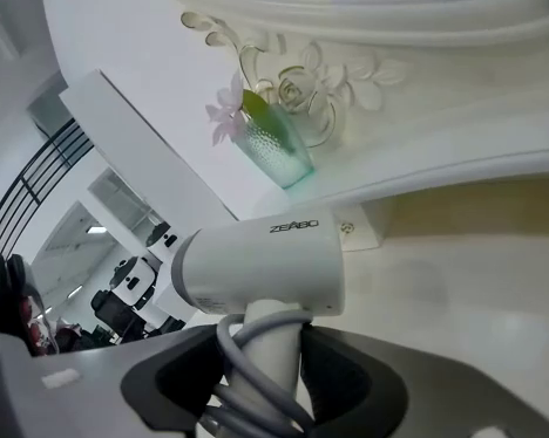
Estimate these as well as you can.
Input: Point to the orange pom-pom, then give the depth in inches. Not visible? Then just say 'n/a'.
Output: n/a
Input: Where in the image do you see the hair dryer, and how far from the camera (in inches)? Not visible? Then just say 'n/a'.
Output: (x=264, y=267), 3.5 inches
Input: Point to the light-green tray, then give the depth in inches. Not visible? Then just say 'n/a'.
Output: n/a
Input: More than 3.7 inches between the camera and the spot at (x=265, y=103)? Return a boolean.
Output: true
